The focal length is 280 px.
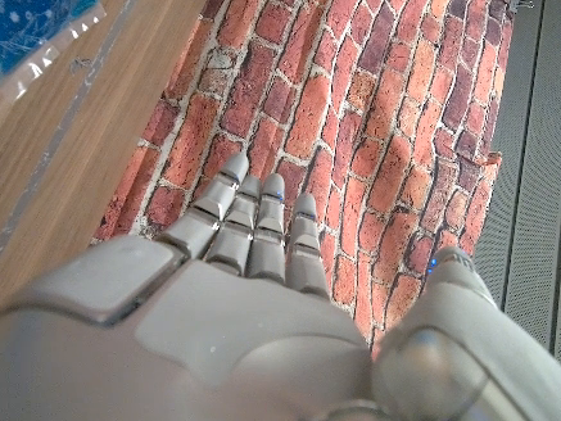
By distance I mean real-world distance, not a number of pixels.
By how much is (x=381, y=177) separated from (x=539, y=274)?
109.6 cm

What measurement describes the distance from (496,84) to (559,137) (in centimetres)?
91.8

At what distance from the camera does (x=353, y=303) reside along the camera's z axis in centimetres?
65.0

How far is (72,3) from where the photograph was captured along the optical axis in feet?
0.668

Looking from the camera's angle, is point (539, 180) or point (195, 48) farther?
point (539, 180)

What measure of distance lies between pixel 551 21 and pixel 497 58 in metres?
1.452

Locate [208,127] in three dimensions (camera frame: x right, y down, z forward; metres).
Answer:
(-0.146, -0.157, 0.594)

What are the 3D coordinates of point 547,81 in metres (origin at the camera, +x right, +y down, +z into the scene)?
(1.545, -0.689, 1.583)

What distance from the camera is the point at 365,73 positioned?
0.732 metres

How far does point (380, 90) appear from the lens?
73.0 cm

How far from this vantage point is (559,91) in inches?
58.91

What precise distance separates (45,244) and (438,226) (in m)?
0.785

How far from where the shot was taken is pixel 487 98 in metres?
0.840

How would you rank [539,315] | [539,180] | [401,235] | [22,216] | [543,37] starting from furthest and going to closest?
[543,37] → [539,180] → [539,315] → [401,235] → [22,216]

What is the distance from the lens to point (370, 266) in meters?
0.727

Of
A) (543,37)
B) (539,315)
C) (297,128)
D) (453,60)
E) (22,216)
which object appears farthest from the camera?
(543,37)

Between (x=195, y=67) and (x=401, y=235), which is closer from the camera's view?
(x=195, y=67)

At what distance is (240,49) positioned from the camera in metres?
0.614

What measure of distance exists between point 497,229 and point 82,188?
1.802 metres

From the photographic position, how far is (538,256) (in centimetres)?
126.0

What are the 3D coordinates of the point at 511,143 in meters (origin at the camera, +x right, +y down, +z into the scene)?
(1.356, -0.365, 1.613)

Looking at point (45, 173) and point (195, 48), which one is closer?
point (45, 173)

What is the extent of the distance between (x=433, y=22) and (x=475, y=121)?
11.69 inches
